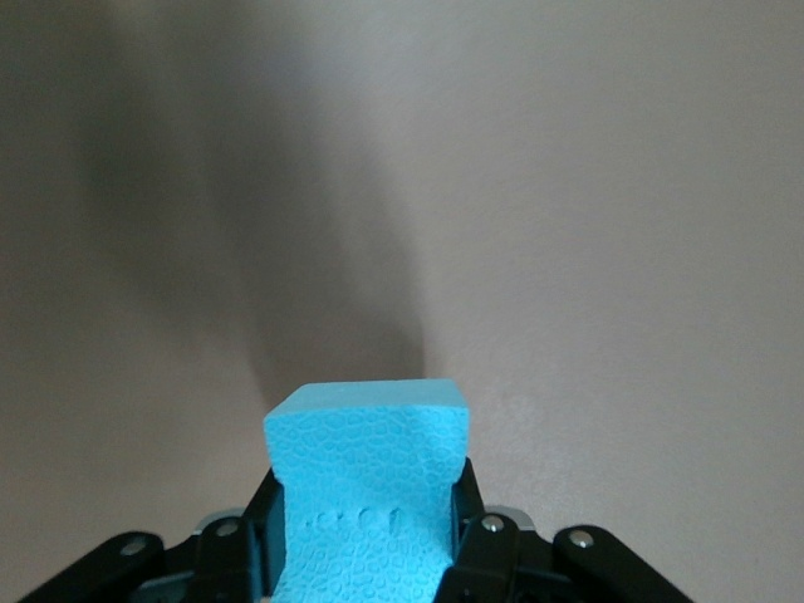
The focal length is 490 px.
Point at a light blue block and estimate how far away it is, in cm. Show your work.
Position in the image: (367, 455)
Edges: (285, 491), (450, 491)
Apparent size = 450 − 285 = 165 px
Physical size ≈ 4.4 cm
Depth = focal length × physical size / apparent size = 490 × 4.4 / 165 = 13.1 cm
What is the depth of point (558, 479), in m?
0.229
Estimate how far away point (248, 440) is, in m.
0.227
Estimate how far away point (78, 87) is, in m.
0.219
